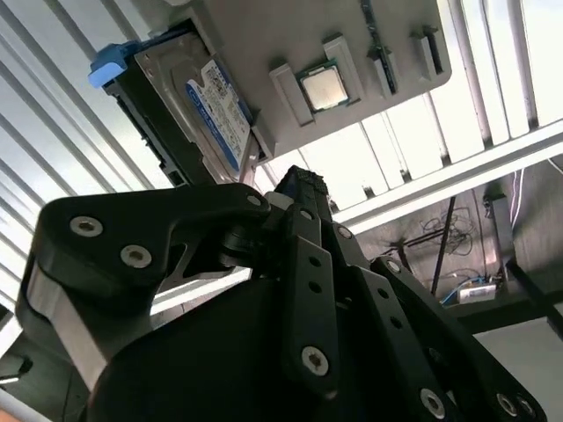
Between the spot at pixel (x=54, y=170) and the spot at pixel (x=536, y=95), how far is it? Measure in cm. 46.6 centimetres
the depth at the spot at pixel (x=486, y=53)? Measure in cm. 28.8 centimetres
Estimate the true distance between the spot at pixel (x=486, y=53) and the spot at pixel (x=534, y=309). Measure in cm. 157.3 centimetres
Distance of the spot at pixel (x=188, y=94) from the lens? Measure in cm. 18.9 centimetres
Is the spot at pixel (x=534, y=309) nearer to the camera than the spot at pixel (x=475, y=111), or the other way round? the spot at pixel (x=475, y=111)
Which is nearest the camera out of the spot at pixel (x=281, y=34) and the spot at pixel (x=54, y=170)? the spot at pixel (x=281, y=34)
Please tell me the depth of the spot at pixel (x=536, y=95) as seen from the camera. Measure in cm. 30.5 centimetres
